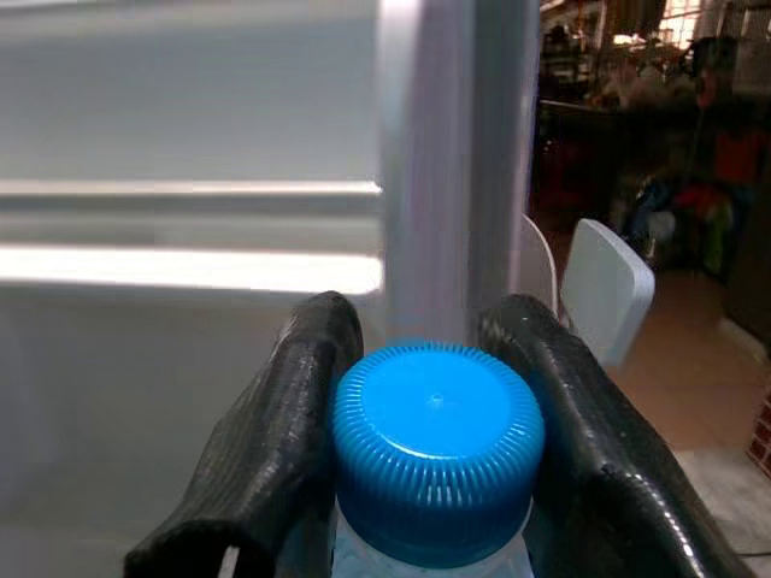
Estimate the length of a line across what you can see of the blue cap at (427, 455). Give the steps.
Actual size ≈ 2.7 cm
Edge pixels: (336, 455), (540, 455)
Apparent size = 540 - 336 = 204 px
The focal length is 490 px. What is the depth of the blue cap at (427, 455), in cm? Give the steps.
Depth = focal length · actual size / apparent size = 490 · 2.7 / 204 = 6.5 cm
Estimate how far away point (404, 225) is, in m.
0.206
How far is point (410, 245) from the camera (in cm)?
20.9
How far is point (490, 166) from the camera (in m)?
0.248
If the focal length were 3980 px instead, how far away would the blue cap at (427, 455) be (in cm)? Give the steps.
Depth = focal length · actual size / apparent size = 3980 · 2.7 / 204 = 52.7 cm
